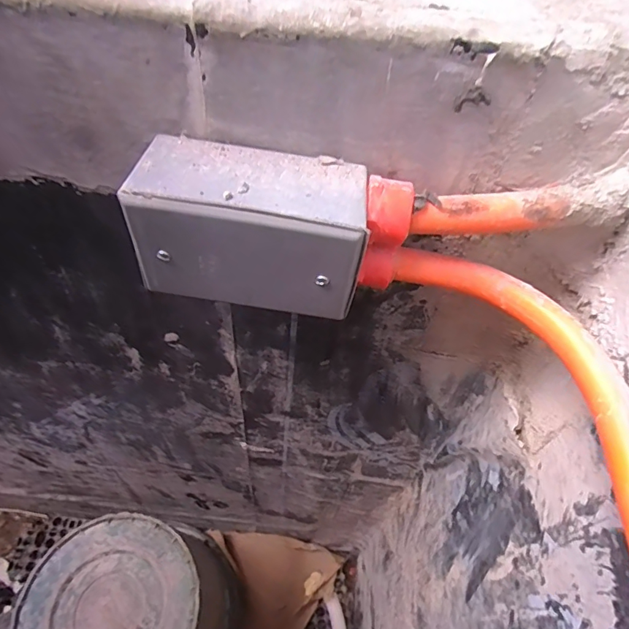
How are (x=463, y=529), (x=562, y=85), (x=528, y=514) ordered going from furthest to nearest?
1. (x=463, y=529)
2. (x=528, y=514)
3. (x=562, y=85)

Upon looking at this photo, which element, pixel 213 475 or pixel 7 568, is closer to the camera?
pixel 213 475

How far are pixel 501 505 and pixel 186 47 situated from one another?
14.71 inches

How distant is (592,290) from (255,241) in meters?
0.20

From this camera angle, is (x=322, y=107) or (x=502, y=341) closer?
(x=322, y=107)

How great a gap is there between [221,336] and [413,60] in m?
0.27

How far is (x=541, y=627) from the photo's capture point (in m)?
0.29

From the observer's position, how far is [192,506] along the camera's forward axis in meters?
0.88

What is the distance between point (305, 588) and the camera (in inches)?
38.15

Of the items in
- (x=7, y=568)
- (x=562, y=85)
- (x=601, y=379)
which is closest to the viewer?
(x=562, y=85)

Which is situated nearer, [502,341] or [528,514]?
[528,514]

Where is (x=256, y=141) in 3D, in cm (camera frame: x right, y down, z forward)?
(-3.0, -9.0, 23.7)

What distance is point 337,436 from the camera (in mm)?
537

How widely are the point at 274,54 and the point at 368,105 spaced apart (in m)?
0.05

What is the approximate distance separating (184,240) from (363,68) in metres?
0.11

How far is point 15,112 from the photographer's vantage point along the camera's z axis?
0.776 ft

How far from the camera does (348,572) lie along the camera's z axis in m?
1.02

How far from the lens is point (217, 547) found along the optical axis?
0.97 meters

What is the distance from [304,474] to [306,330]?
356 mm

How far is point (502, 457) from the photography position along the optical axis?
0.35 m

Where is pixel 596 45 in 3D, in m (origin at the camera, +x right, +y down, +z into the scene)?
(0.122, -0.116, 0.196)

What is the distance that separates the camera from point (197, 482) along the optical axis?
748mm

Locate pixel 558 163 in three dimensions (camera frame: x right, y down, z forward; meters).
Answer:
(0.124, -0.077, 0.232)
